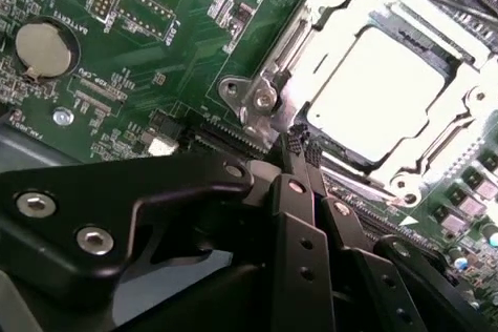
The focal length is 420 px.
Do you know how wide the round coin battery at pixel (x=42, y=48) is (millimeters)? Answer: Somewhere near 23 millimeters.
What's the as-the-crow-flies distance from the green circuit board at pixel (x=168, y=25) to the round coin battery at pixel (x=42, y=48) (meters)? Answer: I'd say 0.05 meters.
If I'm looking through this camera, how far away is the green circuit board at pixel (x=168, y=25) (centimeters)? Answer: That's 15 centimeters.
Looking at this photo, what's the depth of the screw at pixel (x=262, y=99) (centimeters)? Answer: Its depth is about 16 centimeters.
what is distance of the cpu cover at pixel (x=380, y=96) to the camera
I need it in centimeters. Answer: Looks like 16 centimeters.
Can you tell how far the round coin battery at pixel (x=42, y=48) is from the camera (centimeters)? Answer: It's roughly 15 centimeters from the lens.
